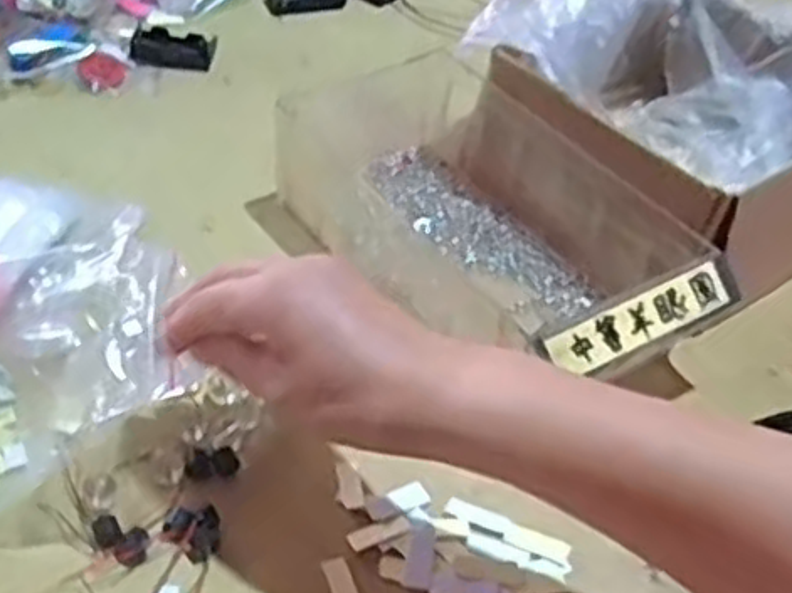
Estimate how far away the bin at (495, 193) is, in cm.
54.7
